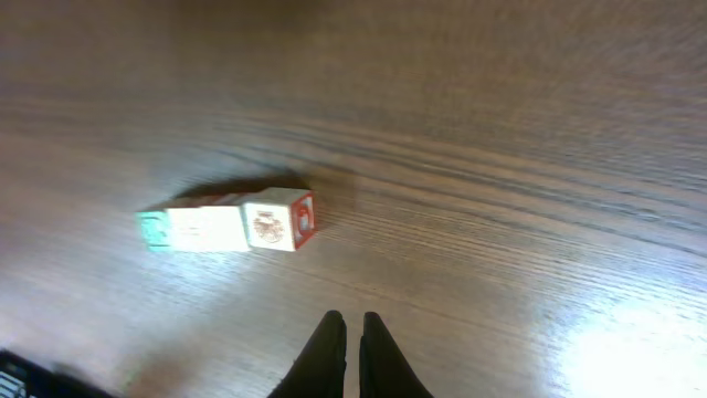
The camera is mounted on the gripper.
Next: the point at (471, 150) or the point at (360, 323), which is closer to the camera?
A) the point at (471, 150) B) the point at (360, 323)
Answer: A) the point at (471, 150)
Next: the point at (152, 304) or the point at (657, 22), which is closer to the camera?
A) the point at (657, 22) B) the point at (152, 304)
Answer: A) the point at (657, 22)
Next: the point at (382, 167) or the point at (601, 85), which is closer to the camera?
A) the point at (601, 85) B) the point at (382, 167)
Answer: A) the point at (601, 85)
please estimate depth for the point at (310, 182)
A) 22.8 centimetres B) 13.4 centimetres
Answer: A) 22.8 centimetres
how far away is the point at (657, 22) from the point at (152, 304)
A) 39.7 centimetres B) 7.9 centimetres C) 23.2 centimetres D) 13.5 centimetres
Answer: A) 39.7 centimetres
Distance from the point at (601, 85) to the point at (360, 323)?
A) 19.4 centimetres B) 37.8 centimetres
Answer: A) 19.4 centimetres
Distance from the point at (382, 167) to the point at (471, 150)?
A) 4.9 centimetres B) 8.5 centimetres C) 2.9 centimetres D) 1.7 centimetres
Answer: A) 4.9 centimetres
